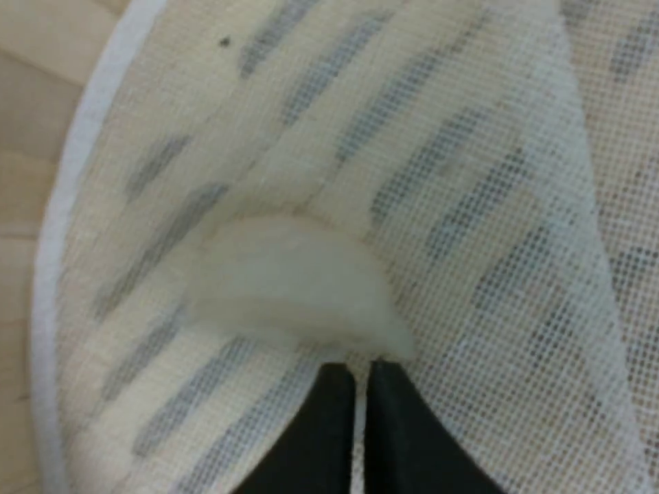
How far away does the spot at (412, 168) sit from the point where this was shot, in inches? Around 4.8 inches
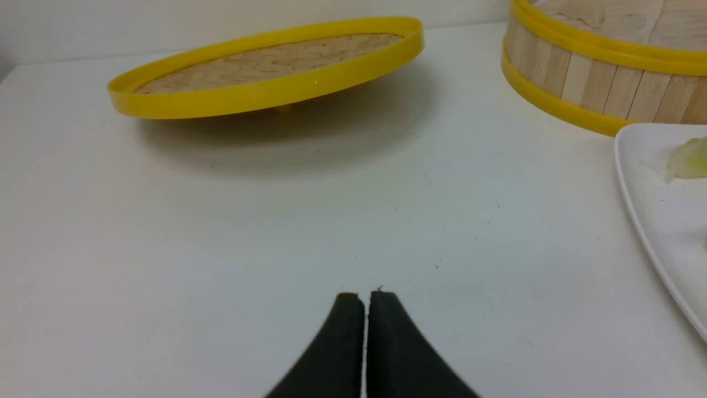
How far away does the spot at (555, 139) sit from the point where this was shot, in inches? Around 15.4 inches
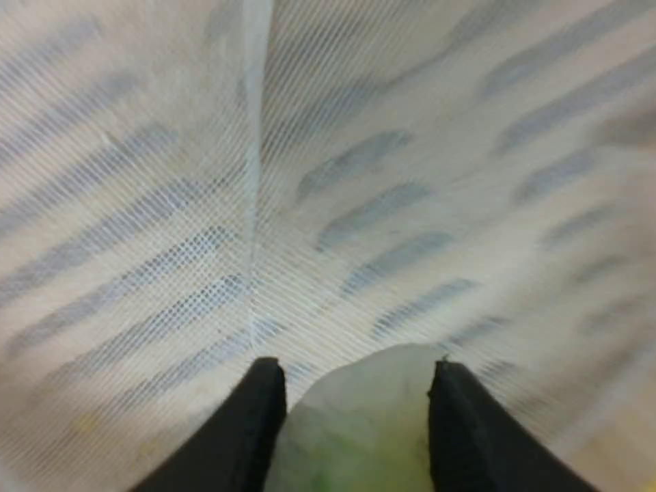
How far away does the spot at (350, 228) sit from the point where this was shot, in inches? Around 6.0 inches
